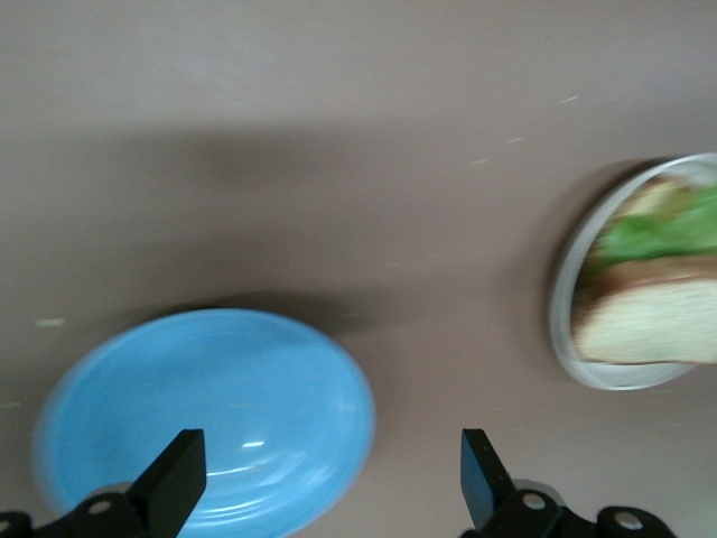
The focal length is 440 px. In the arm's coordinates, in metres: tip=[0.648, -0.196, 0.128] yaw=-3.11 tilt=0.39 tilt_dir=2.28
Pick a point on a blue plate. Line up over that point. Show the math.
Blue plate: at (207, 409)
Going straight down, the gripper lands at: (293, 290)
Gap right in the picture ≈ -0.065 m
Gap up in the picture ≈ -0.077 m
Picture right, in the arm's axes = (cos(yaw), sin(yaw)) = (cos(-3.11), sin(-3.11)) = (-1.000, -0.032)
Picture up, in the arm's axes = (-sin(yaw), cos(yaw)) = (0.032, -1.000)
Move = gap right × picture right + gap up × picture up = -0.065 × (-1.000, -0.032) + (-0.077) × (0.032, -1.000) = (0.063, 0.079) m
Goal = tip + move = (0.648, -0.196) + (0.063, 0.079) = (0.711, -0.117) m
Length of the move = √(0.063² + 0.079²) = 0.101 m
Lined up already (within 0.02 m)? 0.101 ≥ 0.02, so no
